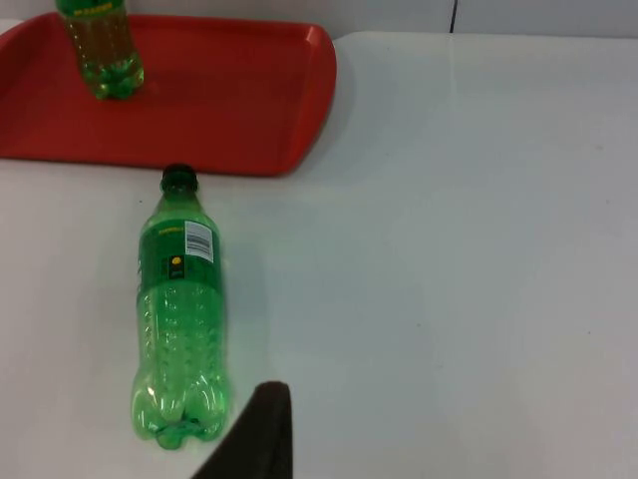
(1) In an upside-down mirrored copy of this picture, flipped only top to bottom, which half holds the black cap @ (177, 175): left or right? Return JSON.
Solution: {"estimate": "left"}
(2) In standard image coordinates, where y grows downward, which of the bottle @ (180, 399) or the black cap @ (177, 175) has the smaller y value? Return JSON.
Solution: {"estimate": "the black cap"}
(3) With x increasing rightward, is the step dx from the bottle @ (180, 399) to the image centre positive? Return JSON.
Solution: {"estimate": "yes"}
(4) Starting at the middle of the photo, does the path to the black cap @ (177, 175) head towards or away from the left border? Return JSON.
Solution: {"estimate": "towards"}
